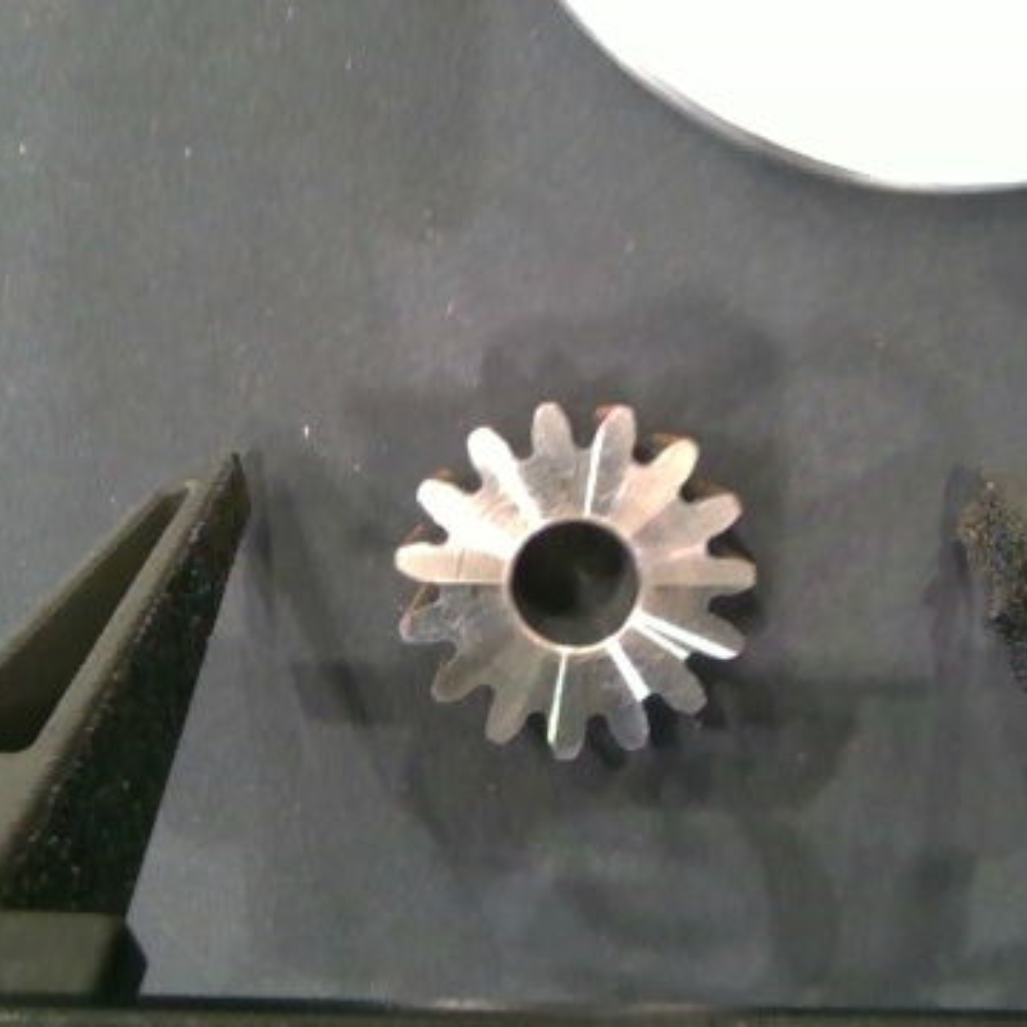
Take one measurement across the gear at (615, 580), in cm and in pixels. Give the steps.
True size ≈ 4.1 cm
Opposite edges: (417, 580), (754, 580)
Apparent size = 754 − 417 = 337 px
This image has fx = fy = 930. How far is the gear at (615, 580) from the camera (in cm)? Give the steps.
Distance from the camera = focal length × true size ÷ apparent size = 930 × 4.1 ÷ 337 = 11.3 cm
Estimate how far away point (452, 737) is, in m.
0.136
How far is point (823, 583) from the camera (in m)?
0.134
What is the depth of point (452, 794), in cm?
13.7
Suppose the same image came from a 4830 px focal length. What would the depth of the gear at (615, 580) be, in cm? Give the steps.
Distance from the camera = focal length × true size ÷ apparent size = 4830 × 4.1 ÷ 337 = 58.8 cm
